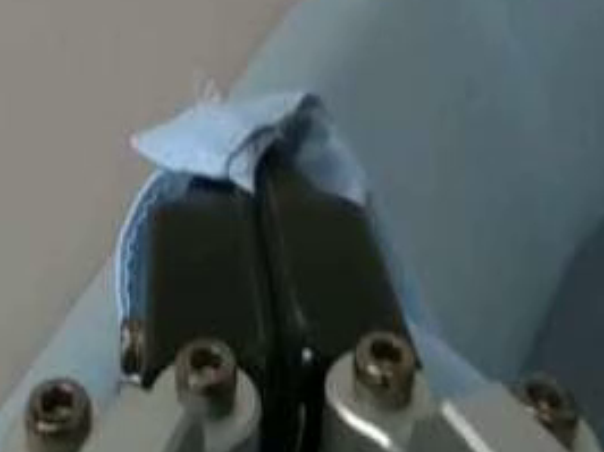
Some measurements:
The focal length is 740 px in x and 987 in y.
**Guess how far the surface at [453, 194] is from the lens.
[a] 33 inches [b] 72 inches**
a

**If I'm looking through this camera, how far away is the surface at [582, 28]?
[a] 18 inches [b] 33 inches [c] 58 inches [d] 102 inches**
b

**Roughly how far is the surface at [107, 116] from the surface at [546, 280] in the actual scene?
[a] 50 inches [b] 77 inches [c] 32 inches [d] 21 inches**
d

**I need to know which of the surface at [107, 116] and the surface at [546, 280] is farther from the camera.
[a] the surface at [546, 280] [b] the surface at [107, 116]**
a

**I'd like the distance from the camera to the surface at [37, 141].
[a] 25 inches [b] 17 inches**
a

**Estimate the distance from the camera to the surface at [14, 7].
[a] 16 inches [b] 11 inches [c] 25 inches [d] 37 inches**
c

